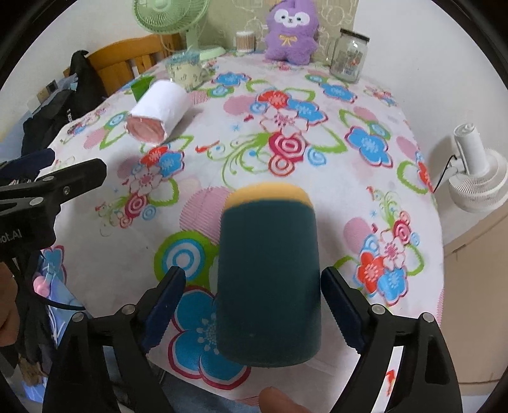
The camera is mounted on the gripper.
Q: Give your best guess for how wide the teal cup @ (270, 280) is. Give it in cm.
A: 6.0 cm
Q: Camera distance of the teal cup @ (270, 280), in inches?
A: 3.7 in
